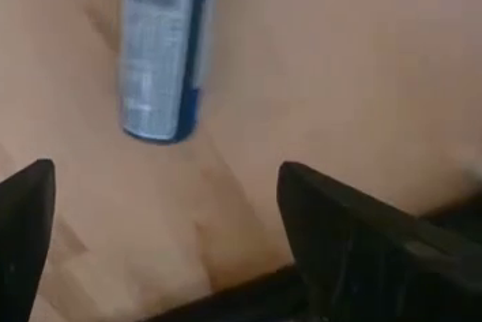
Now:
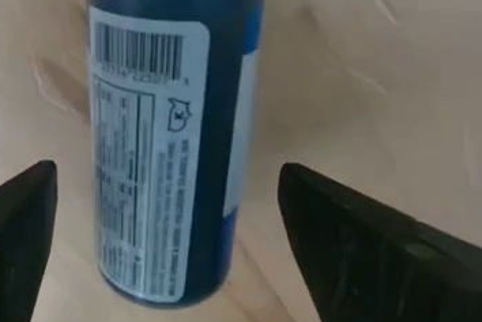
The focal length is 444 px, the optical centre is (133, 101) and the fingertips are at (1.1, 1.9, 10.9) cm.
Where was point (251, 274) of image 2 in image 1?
[208, 148]
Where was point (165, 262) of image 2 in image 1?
[164, 114]
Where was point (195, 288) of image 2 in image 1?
[180, 134]
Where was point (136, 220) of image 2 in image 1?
[149, 88]
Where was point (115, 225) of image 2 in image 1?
[135, 94]
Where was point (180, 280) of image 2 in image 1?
[172, 126]
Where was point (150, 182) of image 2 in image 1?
[157, 66]
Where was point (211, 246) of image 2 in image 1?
[186, 106]
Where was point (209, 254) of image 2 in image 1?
[185, 111]
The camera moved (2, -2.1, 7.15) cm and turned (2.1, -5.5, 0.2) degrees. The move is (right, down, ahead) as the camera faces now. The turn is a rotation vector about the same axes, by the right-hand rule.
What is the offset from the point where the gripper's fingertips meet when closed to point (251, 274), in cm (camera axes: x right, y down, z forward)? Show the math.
Match in image 1: (208, 148)
Lens distortion: small
With the camera's turn undone = (208, 148) rotated by (-2.1, 5.5, -0.2) degrees = (253, 165)
Parallax in y = 165 - 274 = -109 px
Pixels from centre = 165 - 101 = 64 px
Depth = (focal length · move down - pixels from centre · move ahead) / parallax = (444 · (-2.1) - 64 · 7.15) / (-109) = (-932.4 - 457.6) / (-109) = -1390 / (-109) = 12.8 cm
Right of the camera = (x - centre x) · depth / focal length = (251 - 133) · 12.8 / 444 = 3.4 cm
Down from the camera = (y - centre y) · depth / focal length = (274 - 101) · 12.8 / 444 = 5.0 cm
Offset = (right, down, depth) - fingertips = (3.4, 5.0, 12.8) - (1.1, 1.9, 10.9) = (2.3, 3.1, 1.9) cm
Between the fingers? no
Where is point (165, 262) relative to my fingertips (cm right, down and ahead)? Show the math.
Match in image 1: (164, 114)
Lens distortion: small
With the camera's turn undone = (164, 114) rotated by (-2.1, 5.5, -0.2) degrees = (207, 130)
Parallax in y = 130 - 262 = -132 px
Pixels from centre = 130 - 101 = 29 px
Depth = (focal length · move down - pixels from centre · move ahead) / parallax = (444 · (-2.1) - 29 · 7.15) / (-132) = (-932.4 - 207.35) / (-132) = -1139.75 / (-132) = 8.6 cm
Right of the camera = (x - centre x) · depth / focal length = (165 - 133) · 8.6 / 444 = 0.6 cm
Down from the camera = (y - centre y) · depth / focal length = (262 - 101) · 8.6 / 444 = 3.1 cm
Offset = (right, down, depth) - fingertips = (0.6, 3.1, 8.6) - (1.1, 1.9, 10.9) = (-0.5, 1.2, -2.3) cm
Between the fingers? maybe
